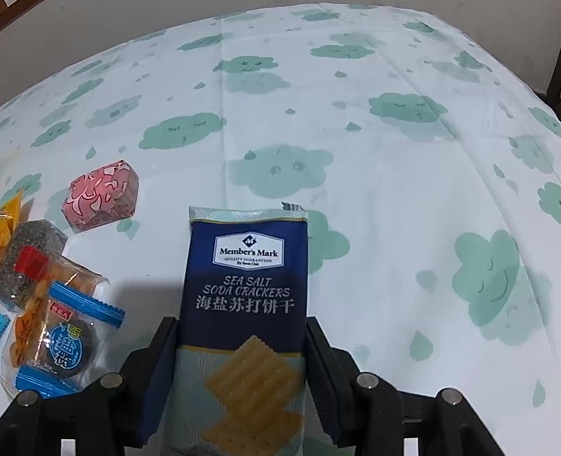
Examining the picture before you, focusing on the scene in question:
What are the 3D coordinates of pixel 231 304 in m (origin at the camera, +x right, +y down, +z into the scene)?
(-0.017, 0.027, 0.102)

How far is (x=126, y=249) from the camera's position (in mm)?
156

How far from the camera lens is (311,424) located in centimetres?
10.2

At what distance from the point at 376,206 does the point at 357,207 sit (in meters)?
0.011

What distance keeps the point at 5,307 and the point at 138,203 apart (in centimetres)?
12.1

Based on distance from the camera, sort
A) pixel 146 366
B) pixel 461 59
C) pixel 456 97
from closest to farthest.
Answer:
pixel 146 366 < pixel 456 97 < pixel 461 59

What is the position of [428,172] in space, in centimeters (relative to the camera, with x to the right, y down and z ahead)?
(9.7, -3.7, 17.4)

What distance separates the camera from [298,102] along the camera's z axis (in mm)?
223

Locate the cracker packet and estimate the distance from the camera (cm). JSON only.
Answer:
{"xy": [246, 322], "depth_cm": 10.0}

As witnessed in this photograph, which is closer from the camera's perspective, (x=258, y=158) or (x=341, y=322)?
(x=341, y=322)

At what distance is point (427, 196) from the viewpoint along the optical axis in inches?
6.43

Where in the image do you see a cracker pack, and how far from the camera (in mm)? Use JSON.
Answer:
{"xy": [244, 297], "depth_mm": 104}

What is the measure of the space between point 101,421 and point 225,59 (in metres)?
0.334

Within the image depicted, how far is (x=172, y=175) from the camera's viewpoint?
187 millimetres

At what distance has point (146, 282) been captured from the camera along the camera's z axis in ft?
0.473

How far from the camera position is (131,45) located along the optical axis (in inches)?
15.44

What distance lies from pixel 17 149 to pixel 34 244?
0.804 feet

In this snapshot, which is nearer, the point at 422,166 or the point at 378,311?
the point at 378,311

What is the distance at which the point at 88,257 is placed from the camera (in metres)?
0.155
